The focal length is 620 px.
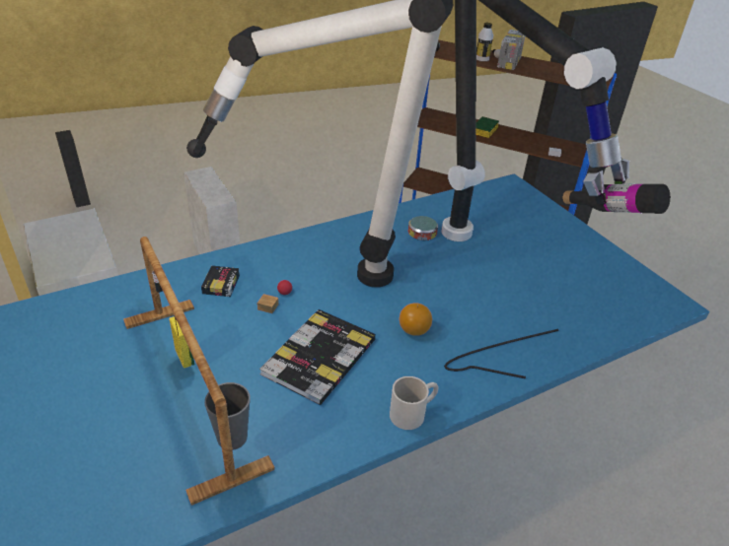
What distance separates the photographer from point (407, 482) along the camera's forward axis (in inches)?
86.72

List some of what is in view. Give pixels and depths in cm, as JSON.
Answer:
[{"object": "block", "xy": [267, 304], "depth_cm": 150.8}, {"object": "book", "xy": [318, 356], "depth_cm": 138.7}, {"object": "can", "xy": [422, 228], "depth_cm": 177.7}, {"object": "cup", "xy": [235, 404], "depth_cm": 112.8}]

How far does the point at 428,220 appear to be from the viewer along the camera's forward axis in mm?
1811

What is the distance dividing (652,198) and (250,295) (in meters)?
0.946

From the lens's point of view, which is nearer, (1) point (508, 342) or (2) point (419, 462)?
(1) point (508, 342)

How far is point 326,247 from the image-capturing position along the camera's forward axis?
173.8cm

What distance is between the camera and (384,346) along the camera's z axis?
1.446 meters

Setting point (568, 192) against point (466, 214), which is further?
point (466, 214)

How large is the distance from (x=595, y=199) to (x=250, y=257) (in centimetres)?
88.9

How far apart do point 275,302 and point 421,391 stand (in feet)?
1.470

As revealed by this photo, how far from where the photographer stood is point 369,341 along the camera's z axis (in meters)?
1.432

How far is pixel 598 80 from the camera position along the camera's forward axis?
1236 millimetres

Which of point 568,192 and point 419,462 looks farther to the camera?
point 419,462

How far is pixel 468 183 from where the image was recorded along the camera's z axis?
5.492 feet

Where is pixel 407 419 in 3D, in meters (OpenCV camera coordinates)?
(0.087, 0.293, 1.243)

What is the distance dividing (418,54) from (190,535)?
991 mm

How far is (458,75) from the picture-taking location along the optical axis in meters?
1.565

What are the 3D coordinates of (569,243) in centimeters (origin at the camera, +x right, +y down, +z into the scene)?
(60.0, -8.5, 181.3)
